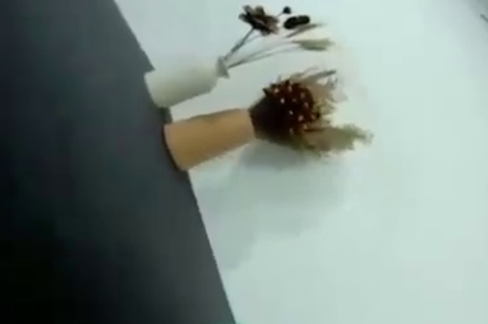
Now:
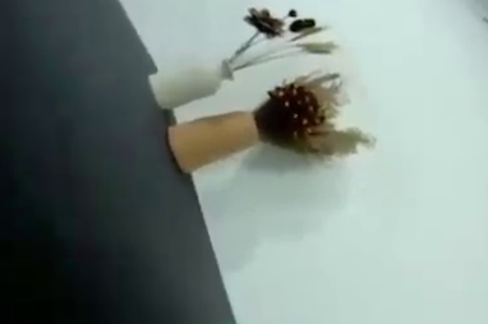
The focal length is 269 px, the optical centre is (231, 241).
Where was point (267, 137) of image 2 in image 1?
[264, 134]
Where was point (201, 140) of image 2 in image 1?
[197, 138]
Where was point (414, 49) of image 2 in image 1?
[410, 45]
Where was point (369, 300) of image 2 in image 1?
[368, 296]
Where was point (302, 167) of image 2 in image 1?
[298, 164]
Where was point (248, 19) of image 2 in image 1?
[243, 17]
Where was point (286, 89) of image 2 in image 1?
[281, 86]
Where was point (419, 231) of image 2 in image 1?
[417, 227]
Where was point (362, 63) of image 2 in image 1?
[358, 59]
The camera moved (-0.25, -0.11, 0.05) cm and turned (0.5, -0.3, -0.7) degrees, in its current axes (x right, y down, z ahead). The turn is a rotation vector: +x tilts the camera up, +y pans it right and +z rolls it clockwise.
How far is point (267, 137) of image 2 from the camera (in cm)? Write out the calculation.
Match in image 1: (264, 134)
Lens distortion: too large to triangulate
Estimated depth ≈ 42.8 cm
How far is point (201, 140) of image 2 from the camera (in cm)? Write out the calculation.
Match in image 1: (197, 138)
Lens distortion: too large to triangulate
Estimated depth ≈ 39.9 cm
